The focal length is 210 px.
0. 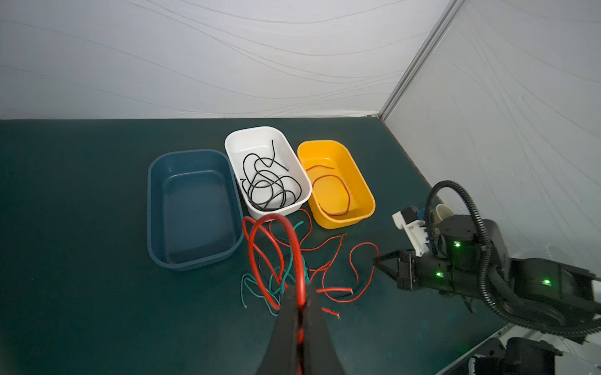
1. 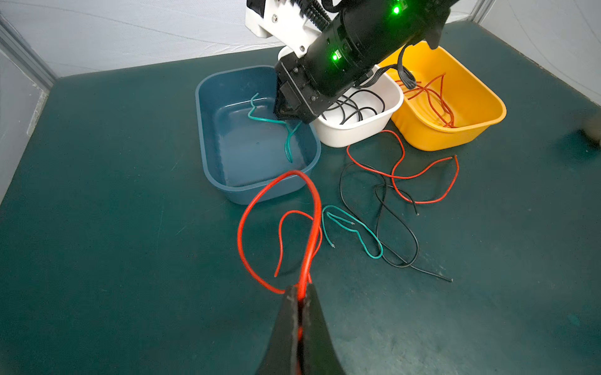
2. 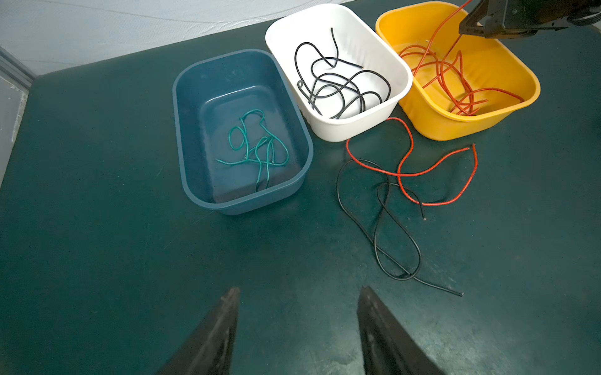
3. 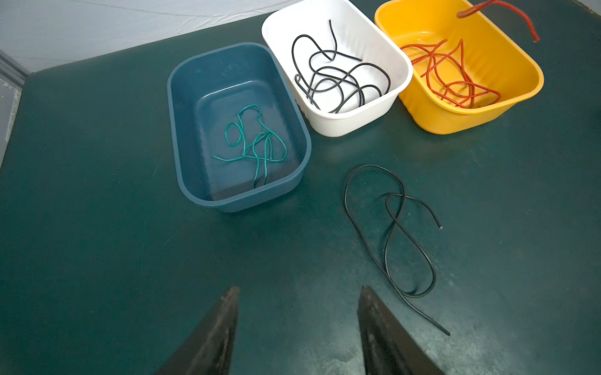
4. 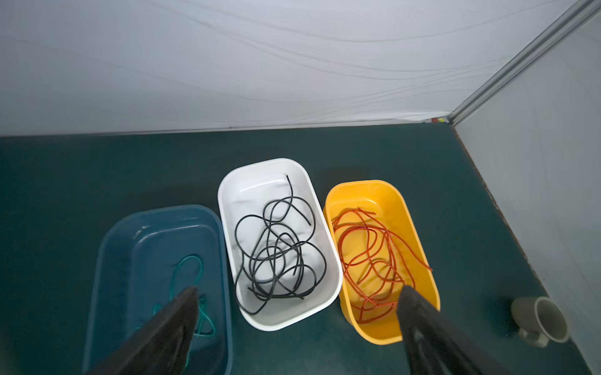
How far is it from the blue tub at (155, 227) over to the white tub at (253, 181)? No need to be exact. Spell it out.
Eighteen centimetres.
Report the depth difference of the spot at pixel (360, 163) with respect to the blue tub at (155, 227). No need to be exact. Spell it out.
Sixteen centimetres.
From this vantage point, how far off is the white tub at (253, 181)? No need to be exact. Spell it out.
Forty-two centimetres.
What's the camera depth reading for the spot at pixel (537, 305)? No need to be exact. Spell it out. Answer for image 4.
Forty-one centimetres.
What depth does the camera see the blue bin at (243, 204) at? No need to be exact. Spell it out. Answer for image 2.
Twenty-five centimetres.
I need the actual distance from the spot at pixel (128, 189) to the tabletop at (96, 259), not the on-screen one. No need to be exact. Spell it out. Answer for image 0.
Fourteen centimetres.
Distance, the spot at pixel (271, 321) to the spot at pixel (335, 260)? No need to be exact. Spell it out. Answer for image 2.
Ten centimetres.
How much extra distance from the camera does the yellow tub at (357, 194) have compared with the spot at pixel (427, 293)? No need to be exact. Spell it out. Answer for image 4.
Eight centimetres.
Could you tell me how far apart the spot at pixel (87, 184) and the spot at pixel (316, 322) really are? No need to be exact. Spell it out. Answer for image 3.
Thirty-eight centimetres.
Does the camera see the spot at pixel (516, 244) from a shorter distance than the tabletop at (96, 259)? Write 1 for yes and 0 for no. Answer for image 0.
0
